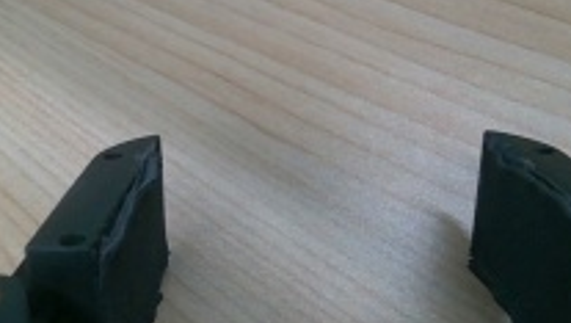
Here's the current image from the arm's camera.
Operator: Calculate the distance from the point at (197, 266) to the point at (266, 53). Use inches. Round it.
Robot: approx 2 in
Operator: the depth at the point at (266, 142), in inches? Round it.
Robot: It's roughly 5 in from the lens.
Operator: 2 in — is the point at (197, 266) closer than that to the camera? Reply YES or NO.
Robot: NO.
